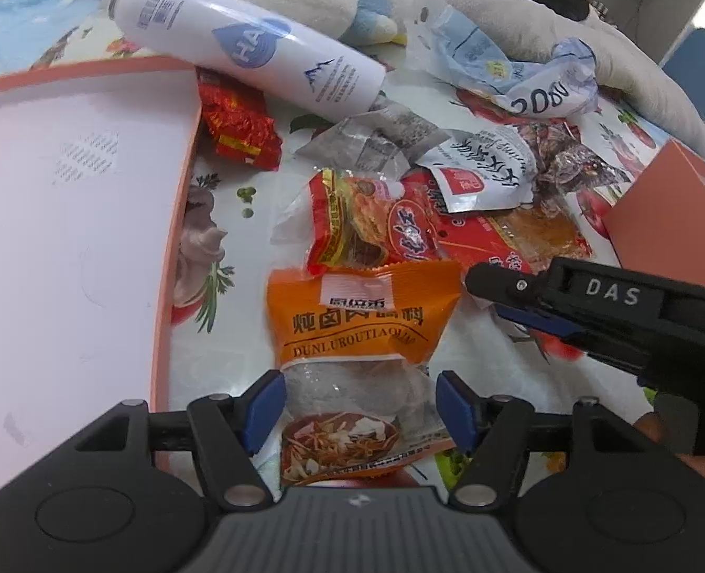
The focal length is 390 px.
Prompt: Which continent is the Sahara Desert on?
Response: The Sahara Desert is in Africa.

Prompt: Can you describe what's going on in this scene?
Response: A black gripper with blue pads is positioned around an orange and clear packet lying on a surface printed with vegetables. Behind it are several other colourful packets and a white spray-type can lying on its side. A white board with a pinkish-orange edge is on the left, and another pinkish-orange object is on the right.

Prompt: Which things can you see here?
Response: Gripper, food packets, white can, pink-edged white board, crumpled plastic packaging

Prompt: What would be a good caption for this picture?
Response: A robotic gripper reaches for an orange food packet on a cluttered, vegetable-patterned surface.

Prompt: Taking depth into account, what's the distance between the point at (421,0) and the orange seasoning packet at (362,315), in millimeters? No need to be exact.
Response: 371

Prompt: Need depth of the point at (499,45) from the camera. In millimeters, please. No need to be exact.
Response: 453

